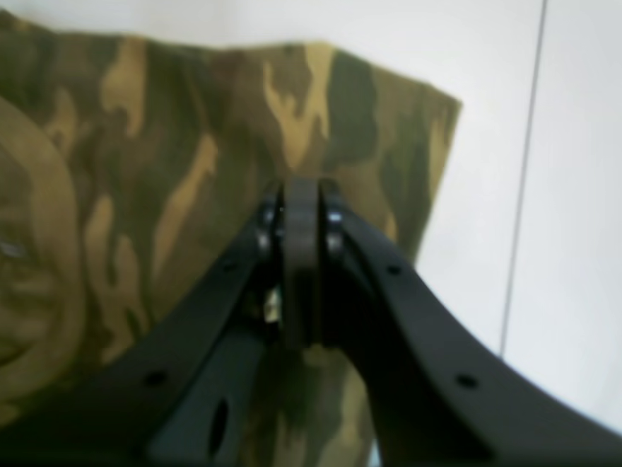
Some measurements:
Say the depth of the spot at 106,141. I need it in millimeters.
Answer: 175 millimeters, roughly.
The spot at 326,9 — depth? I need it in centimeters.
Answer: About 18.0 centimeters.
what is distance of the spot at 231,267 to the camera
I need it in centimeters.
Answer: I'd estimate 8.6 centimeters.
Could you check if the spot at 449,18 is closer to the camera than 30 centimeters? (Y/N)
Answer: Y
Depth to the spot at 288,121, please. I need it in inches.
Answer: About 6.1 inches.
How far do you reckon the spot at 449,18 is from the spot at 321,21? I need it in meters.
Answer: Looks like 0.057 meters.
